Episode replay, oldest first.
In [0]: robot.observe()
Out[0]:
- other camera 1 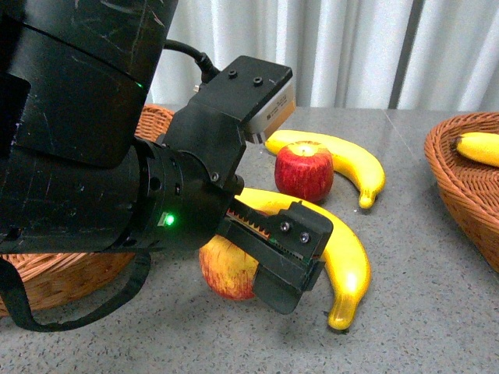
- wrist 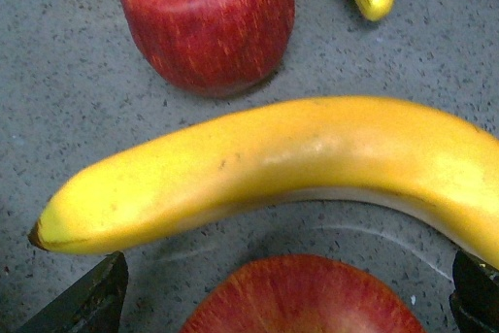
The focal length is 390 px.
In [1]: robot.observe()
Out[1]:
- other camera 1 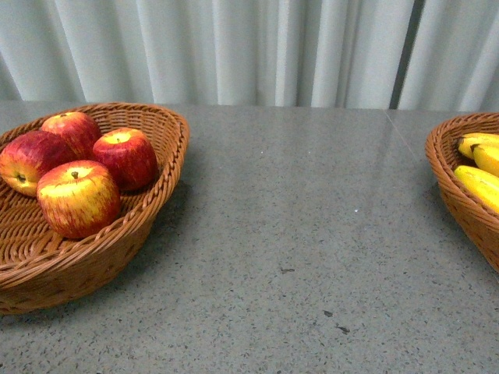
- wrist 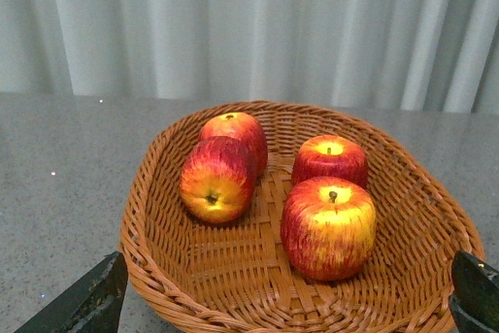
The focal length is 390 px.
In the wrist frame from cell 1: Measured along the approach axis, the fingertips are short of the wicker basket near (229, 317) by 4.9cm.
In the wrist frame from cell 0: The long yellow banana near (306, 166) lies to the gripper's right.
